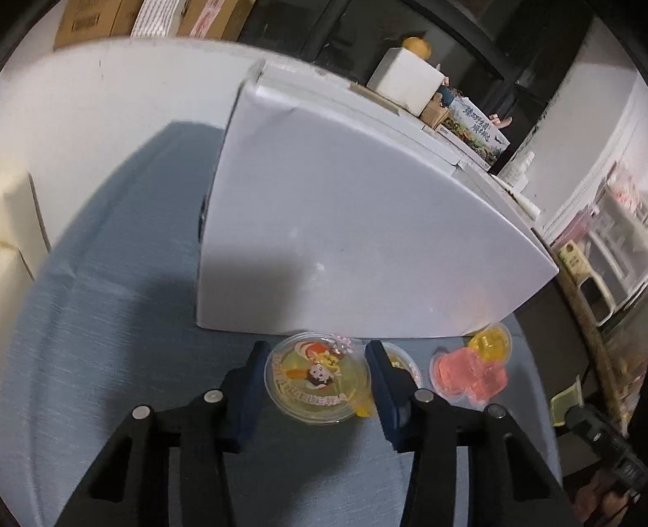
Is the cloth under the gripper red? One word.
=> Blue
Compute the depth of the pale jelly cup at [318, 381] in camera coordinates. Roughly is fine. Use a full sentence.
=> Relative to the camera, the pale jelly cup at [318, 381] sits at a depth of 10 cm.
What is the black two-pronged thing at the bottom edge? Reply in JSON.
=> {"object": "gripper"}
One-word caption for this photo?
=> Tabletop
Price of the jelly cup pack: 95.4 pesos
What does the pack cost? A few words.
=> 95.4 pesos
